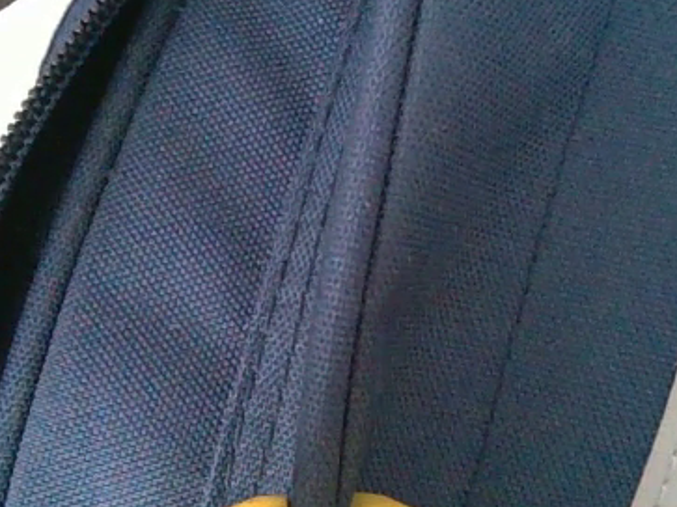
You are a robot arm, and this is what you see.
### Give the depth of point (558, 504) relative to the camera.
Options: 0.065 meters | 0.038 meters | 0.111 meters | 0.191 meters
0.111 meters

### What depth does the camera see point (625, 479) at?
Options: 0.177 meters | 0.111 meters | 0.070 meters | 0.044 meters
0.111 meters

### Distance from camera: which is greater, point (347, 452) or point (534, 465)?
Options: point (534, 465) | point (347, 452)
point (534, 465)

